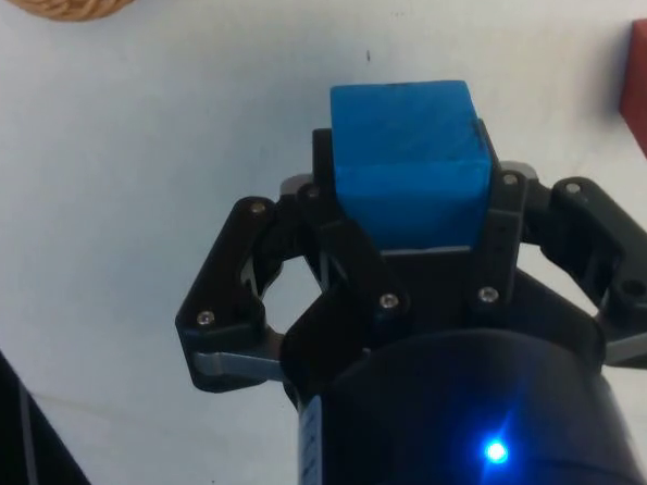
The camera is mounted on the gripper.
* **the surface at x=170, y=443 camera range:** 0.590 metres
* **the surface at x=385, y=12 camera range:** 0.317 metres
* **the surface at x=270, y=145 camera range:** 0.371 metres
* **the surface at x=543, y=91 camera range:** 0.342 metres
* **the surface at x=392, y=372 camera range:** 0.118 metres
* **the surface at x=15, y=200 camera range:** 0.406 metres
